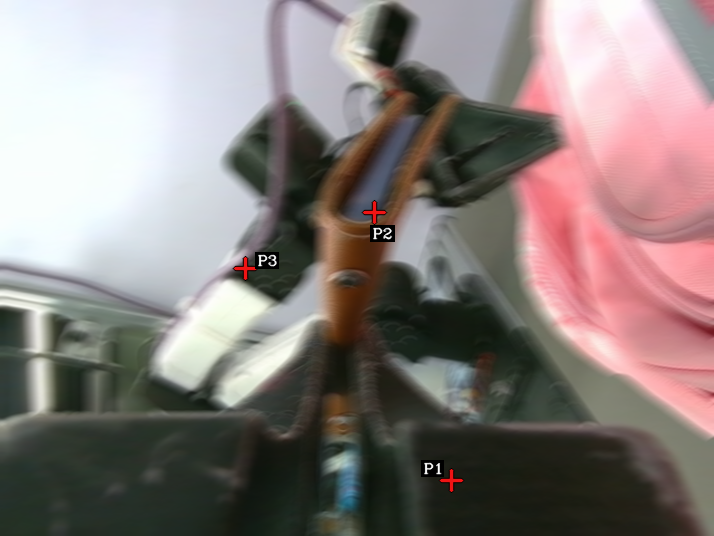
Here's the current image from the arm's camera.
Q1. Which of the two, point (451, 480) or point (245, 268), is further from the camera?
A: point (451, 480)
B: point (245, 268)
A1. B

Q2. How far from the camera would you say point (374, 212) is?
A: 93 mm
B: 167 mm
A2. A

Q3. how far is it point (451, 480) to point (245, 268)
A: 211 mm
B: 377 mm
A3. B

